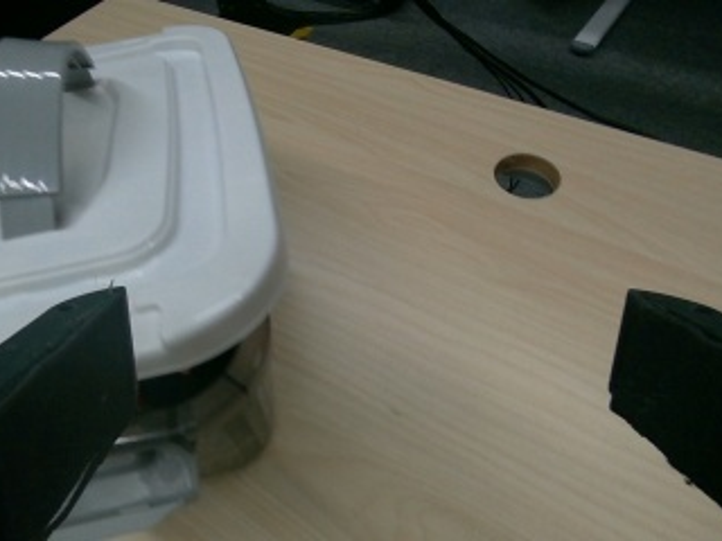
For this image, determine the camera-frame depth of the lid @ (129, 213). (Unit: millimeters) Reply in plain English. From the viewpoint of this photo, the lid @ (129, 213) is 189mm away.
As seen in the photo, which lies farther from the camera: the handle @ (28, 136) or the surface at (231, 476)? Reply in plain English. Of the handle @ (28, 136) and the surface at (231, 476), the more remote from the camera is the surface at (231, 476).
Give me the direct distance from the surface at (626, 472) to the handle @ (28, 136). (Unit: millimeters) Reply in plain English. The distance from the surface at (626, 472) to the handle @ (28, 136) is 323mm.
